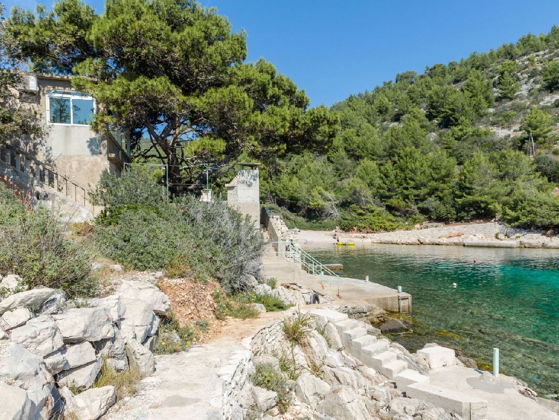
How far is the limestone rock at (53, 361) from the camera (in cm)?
404.5
